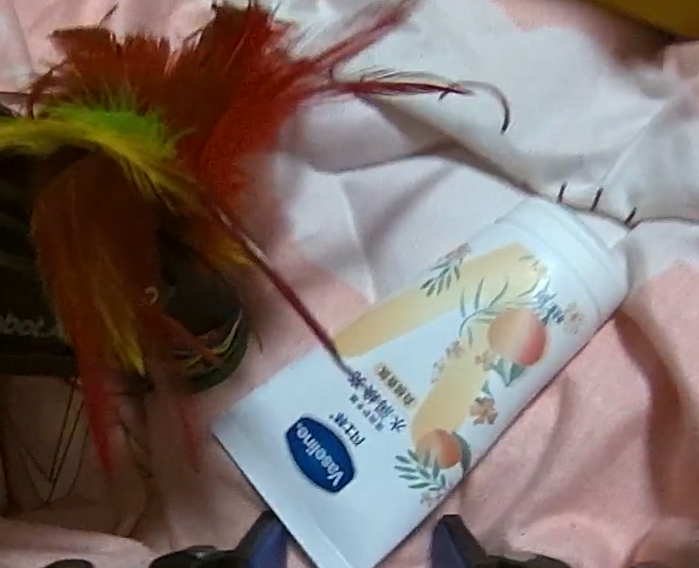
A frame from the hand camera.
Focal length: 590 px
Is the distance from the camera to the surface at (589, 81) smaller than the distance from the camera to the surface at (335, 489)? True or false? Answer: false
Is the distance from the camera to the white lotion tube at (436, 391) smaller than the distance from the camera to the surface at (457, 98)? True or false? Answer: true
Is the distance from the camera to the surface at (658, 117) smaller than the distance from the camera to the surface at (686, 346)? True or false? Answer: false
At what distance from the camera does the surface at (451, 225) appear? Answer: 18.2cm
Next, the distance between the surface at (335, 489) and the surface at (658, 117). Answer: 15.1cm
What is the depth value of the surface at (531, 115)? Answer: 18.1cm
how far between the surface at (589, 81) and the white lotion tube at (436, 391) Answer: 12.6cm
